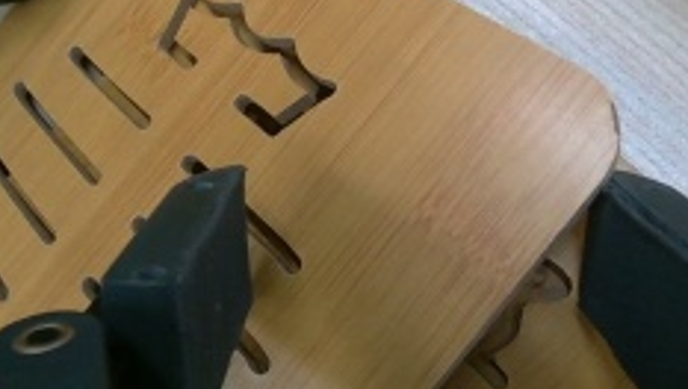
Query: Distance of the surface at [547, 281] from the lens?
[A] 0.025 m
[B] 0.093 m
[C] 0.048 m
Result: B
Query: How far back from the lens is the surface at [491, 346]?
[A] 0.063 m
[B] 0.203 m
[C] 0.138 m
[D] 0.093 m
Result: D
Query: How much distance separates the camera from the surface at [98, 72]?
[A] 0.248 m
[B] 0.137 m
Result: B
Query: Compute the norm of the vector from the surface at [28, 284] to the surface at [98, 72].
[A] 0.150 m
[B] 0.046 m
[C] 0.083 m
Result: B
Query: Which is at less depth: the surface at [28, 284] or the surface at [284, 375]?
[A] the surface at [28, 284]
[B] the surface at [284, 375]
Result: B
Query: Is the surface at [686, 237] out past 0.058 m from the camera?
[A] Yes
[B] No
Result: A
